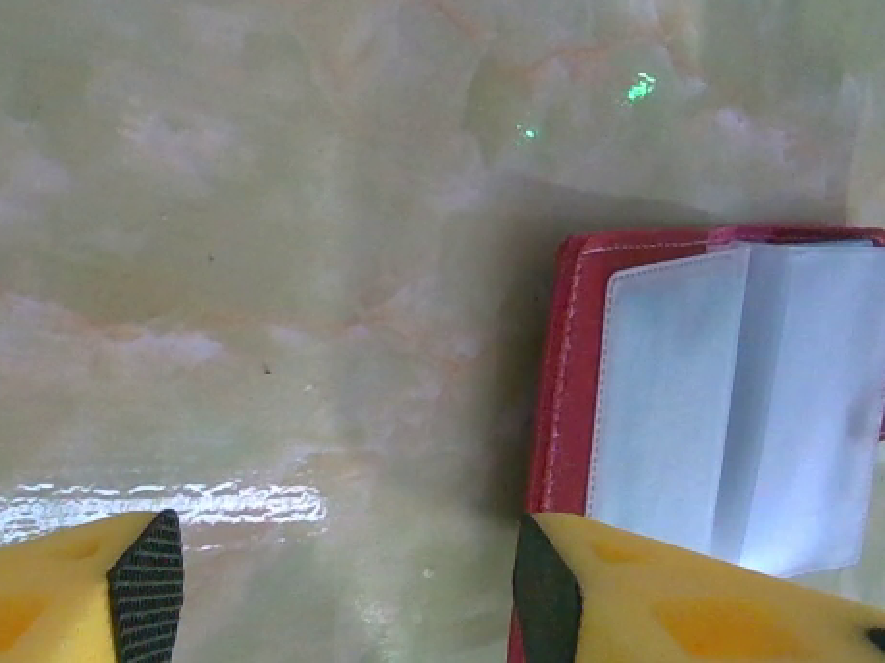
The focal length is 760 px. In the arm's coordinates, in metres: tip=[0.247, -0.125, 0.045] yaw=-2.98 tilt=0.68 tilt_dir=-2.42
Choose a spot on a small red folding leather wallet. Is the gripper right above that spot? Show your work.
Small red folding leather wallet: pixel (592, 257)
Spot straight below the gripper: (226, 415)
Error right in the image: about 0.070 m
Error up in the image: about 0.023 m
Image right, in the arm's axes = (cos(yaw), sin(yaw)) = (cos(-2.98), sin(-2.98)) = (-0.987, -0.161)
Image up, in the arm's axes = (-sin(yaw), cos(yaw)) = (0.161, -0.987)
Move = error right * image right + error up * image up = 0.070 * (-0.987, -0.161) + 0.023 * (0.161, -0.987) = (-0.065, -0.034) m
New position = tip + move = (0.247, -0.125) + (-0.065, -0.034) = (0.182, -0.159) m
Distance to move = sqrt((-0.065)^2 + (-0.034)^2) = 0.073 m
Lined up (within 0.02 m)? 0.073 >= 0.02, so no
